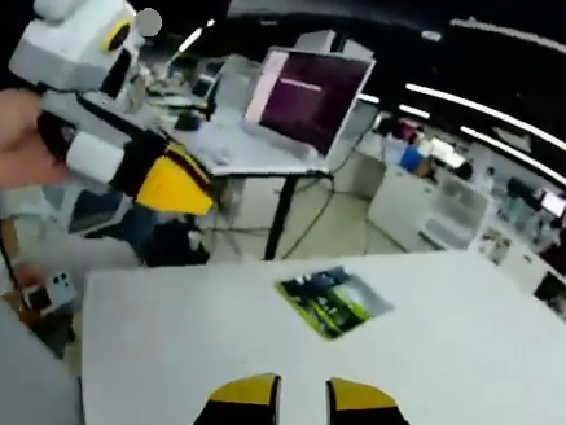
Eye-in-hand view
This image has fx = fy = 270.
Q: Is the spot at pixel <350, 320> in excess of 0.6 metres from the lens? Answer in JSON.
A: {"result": false}
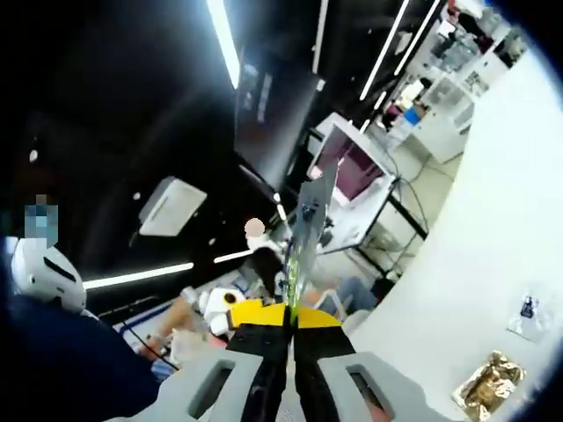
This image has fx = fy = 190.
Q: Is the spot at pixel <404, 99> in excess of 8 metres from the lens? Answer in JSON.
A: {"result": false}
